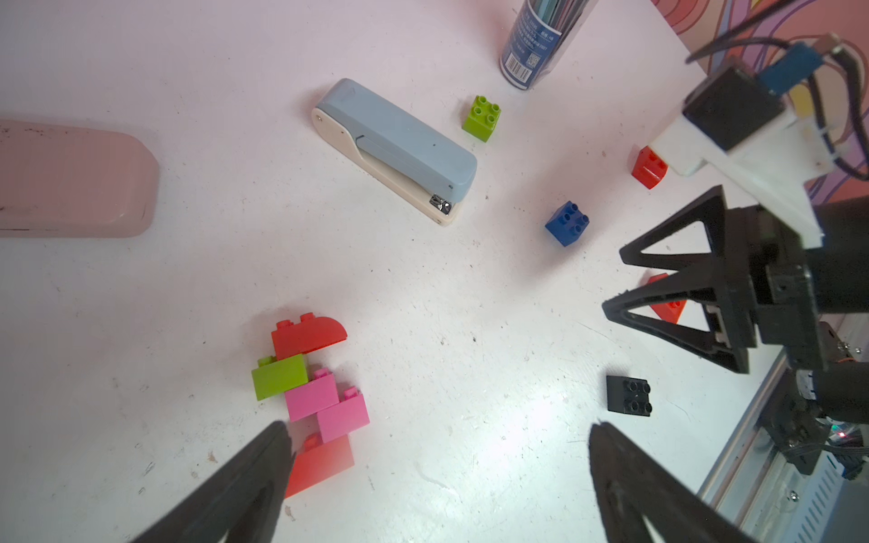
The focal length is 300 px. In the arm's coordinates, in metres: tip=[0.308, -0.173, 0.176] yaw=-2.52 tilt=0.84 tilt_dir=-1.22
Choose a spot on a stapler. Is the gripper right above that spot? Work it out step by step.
Stapler: pixel (400, 150)
Spot straight below the gripper: (378, 402)
Error right in the picture ≈ 0.001 m
Error up in the picture ≈ 0.180 m
Picture right, in the arm's axes = (cos(yaw), sin(yaw)) = (cos(-2.52), sin(-2.52)) = (-0.813, -0.582)
Picture up, in the arm's axes = (-sin(yaw), cos(yaw)) = (0.582, -0.813)
Move = error right × picture right + error up × picture up = 0.001 × (-0.813, -0.582) + 0.180 × (0.582, -0.813) = (0.104, -0.147) m
New position = tip + move = (0.308, -0.173) + (0.104, -0.147) = (0.412, -0.320) m
Length of the move = √(0.104² + (-0.147)²) = 0.180 m
Lined up (within 0.02 m)? 0.180 ≥ 0.02, so no
